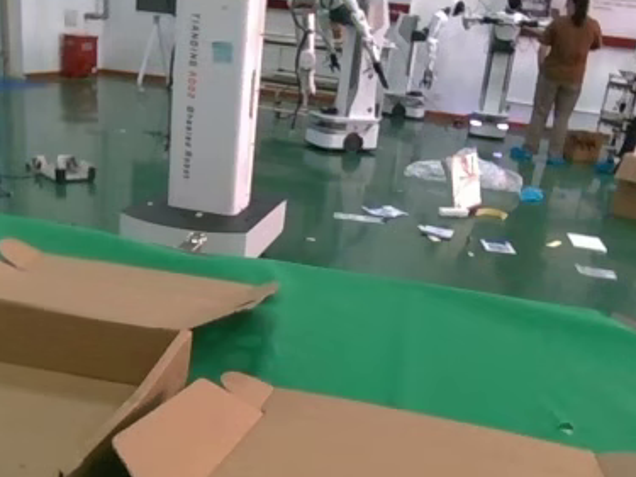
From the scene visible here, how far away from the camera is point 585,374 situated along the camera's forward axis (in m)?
0.599

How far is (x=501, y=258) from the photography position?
347.4cm

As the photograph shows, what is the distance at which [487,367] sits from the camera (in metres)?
0.591

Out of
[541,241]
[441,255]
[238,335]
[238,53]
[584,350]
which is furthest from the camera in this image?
[541,241]

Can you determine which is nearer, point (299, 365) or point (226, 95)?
point (299, 365)

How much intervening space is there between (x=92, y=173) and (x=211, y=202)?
1.789 meters

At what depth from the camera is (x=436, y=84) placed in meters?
6.847

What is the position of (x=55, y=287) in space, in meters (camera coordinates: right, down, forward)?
(-0.238, 0.045, 0.600)

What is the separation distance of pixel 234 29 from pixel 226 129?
0.368 metres

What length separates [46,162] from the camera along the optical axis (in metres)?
4.106

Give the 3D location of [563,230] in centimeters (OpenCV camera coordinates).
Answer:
(152.4, -5.0, 411.9)

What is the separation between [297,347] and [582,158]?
6209mm

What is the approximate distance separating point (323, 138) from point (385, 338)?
5187mm

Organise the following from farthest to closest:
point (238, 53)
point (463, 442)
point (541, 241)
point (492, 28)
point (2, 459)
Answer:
point (492, 28), point (541, 241), point (238, 53), point (463, 442), point (2, 459)

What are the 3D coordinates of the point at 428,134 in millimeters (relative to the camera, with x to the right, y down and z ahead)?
(1118, -1042, 6811)

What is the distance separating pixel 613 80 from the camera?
6224mm

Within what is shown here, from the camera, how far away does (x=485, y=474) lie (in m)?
0.403

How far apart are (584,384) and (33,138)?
5.028 metres

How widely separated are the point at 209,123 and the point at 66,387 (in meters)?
2.189

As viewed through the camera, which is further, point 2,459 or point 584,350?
point 584,350

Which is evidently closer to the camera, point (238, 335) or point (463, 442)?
point (463, 442)

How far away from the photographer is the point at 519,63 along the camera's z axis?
6.618 metres

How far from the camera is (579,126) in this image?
6.618m
